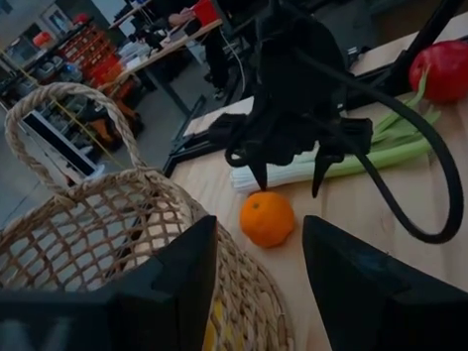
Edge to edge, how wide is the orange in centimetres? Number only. 7.3
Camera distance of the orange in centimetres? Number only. 42.1
